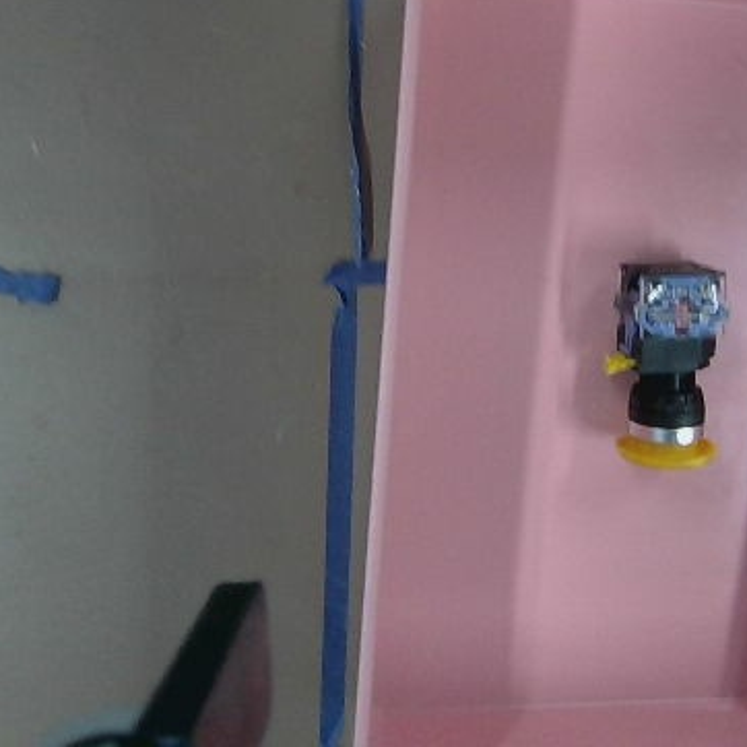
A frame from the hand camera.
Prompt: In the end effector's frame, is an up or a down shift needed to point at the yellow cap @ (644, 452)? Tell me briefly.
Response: You'd move down.

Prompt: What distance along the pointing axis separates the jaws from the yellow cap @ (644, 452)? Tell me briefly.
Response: Still 20 centimeters.

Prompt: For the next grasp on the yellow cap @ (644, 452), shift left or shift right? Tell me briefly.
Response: Should be right.

